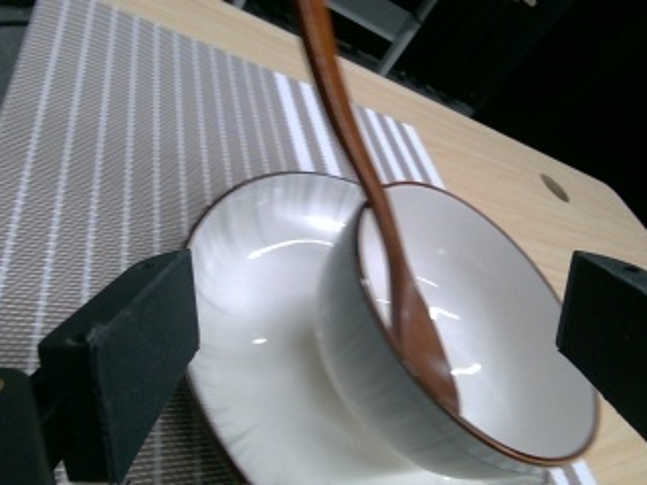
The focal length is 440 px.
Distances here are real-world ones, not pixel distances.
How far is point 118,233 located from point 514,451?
0.551ft

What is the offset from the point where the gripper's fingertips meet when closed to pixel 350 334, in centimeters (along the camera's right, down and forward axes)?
(-0.5, 2.0, 2.0)

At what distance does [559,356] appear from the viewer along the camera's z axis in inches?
7.14

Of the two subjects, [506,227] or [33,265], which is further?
[506,227]

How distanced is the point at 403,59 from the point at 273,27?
232.2 cm

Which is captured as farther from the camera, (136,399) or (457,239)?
(457,239)

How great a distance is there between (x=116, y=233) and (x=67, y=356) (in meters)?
0.14

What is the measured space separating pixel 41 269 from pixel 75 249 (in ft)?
0.05

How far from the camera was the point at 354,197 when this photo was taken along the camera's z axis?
245mm

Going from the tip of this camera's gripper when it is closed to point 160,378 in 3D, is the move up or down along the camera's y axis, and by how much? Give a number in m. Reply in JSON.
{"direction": "down", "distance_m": 0.017}

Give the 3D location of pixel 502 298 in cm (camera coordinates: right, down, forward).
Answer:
(8.3, 2.6, 20.1)

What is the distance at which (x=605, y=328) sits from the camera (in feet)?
0.27

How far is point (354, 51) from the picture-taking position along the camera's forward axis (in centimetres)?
240.2

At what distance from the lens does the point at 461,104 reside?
9.123 ft

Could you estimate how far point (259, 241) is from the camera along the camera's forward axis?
211mm

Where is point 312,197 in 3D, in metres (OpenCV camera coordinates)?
(-0.006, -0.024, 0.233)

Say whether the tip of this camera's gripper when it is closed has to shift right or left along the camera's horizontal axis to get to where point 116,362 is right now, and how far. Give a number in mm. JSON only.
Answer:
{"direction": "left", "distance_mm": 44}

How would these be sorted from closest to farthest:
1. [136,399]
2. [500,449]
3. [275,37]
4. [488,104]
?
[136,399] → [500,449] → [275,37] → [488,104]

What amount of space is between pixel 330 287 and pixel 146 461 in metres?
0.08

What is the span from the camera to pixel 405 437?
0.425 feet

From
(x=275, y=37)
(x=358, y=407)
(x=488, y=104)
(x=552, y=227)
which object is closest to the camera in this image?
(x=358, y=407)

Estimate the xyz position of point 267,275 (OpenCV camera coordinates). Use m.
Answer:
(-0.026, 0.016, 0.207)

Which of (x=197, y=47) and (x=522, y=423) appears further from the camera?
(x=197, y=47)

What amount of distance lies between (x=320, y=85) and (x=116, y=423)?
0.11 m

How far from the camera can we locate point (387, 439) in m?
0.14

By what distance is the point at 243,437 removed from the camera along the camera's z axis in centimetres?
15.1

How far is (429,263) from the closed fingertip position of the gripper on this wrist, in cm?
9.5
